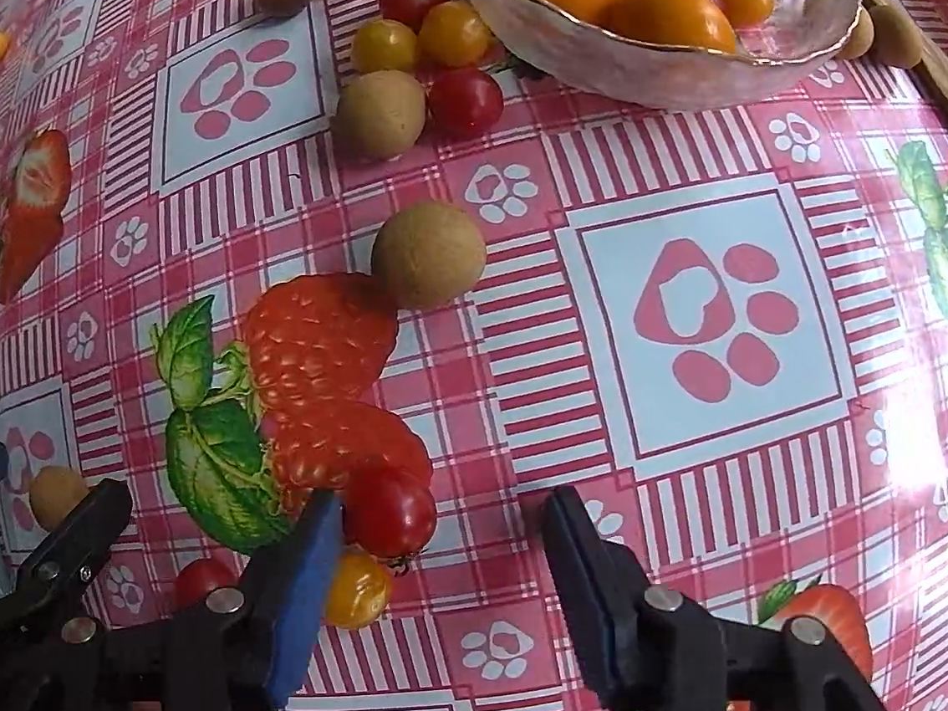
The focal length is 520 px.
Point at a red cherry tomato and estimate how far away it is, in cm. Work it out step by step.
Location: (386, 504)
Opposite edges: (389, 467), (389, 560)
Size in pixels = 560 - 467 = 93 px
True size ≈ 2.3 cm
Depth = focal length * true size / size in pixels = 520 * 2.3 / 93 = 12.9 cm
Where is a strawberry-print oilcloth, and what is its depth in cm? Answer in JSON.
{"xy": [767, 327], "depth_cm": 12.0}
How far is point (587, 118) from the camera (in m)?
0.134
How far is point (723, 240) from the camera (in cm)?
12.4
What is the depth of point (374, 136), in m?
0.126
